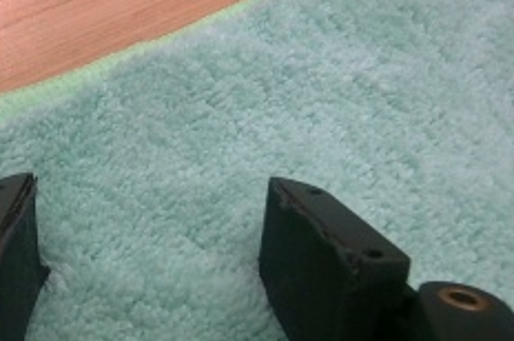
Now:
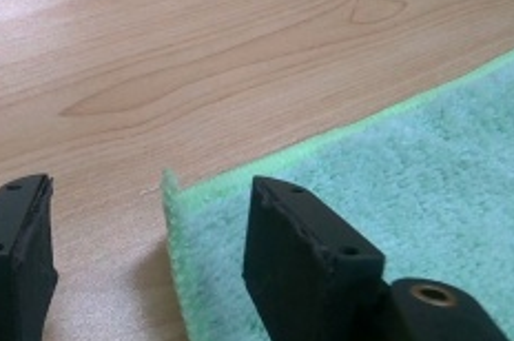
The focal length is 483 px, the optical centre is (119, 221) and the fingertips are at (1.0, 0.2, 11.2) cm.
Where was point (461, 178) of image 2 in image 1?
[286, 87]
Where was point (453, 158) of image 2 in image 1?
[275, 64]
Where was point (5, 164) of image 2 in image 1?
out of view
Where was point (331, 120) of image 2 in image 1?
[140, 36]
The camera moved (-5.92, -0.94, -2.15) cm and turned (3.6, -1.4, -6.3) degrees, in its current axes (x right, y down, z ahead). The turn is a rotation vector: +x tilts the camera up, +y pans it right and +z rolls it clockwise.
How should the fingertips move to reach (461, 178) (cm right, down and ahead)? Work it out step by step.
Match in image 1: (286, 87)
Lens distortion: small
Corrected for the turn = (286, 87) rotated by (-3.6, 1.4, 6.3) degrees = (309, 138)
Parallax in x = 309 - 461 = -152 px
Pixels from centre = 309 - 119 = 190 px
Depth = (focal length × move right - pixels from centre × move ahead) / parallax = (483 × (-5.92) - 190 × (-2.15)) / (-152) = (-2859.36 - (-408.5)) / (-152) = -2450.86 / (-152) = 16.1 cm
Right of the camera = (x - centre x) × depth / focal length = (461 - 119) × 16.1 / 483 = 11.4 cm
Down from the camera = (y - centre y) × depth / focal length = (178 - 221) × 16.1 / 483 = -1.4 cm
Offset = (right, down, depth) - fingertips = (11.4, -1.4, 16.1) - (1.0, 0.2, 11.2) = (10.4, -1.6, 4.9) cm
Between the fingers? no
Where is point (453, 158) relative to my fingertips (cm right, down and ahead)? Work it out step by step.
Match in image 1: (275, 64)
Lens distortion: small
Corrected for the turn = (275, 64) rotated by (-3.6, 1.4, 6.3) degrees = (300, 114)
Parallax in x = 300 - 453 = -153 px
Pixels from centre = 300 - 119 = 181 px
Depth = (focal length × move right - pixels from centre × move ahead) / parallax = (483 × (-5.92) - 181 × (-2.15)) / (-153) = (-2859.36 - (-389.15)) / (-153) = -2470.21 / (-153) = 16.1 cm
Right of the camera = (x - centre x) × depth / focal length = (453 - 119) × 16.1 / 483 = 11.1 cm
Down from the camera = (y - centre y) × depth / focal length = (158 - 221) × 16.1 / 483 = -2.1 cm
Offset = (right, down, depth) - fingertips = (11.1, -2.1, 16.1) - (1.0, 0.2, 11.2) = (10.1, -2.3, 4.9) cm
Between the fingers? no
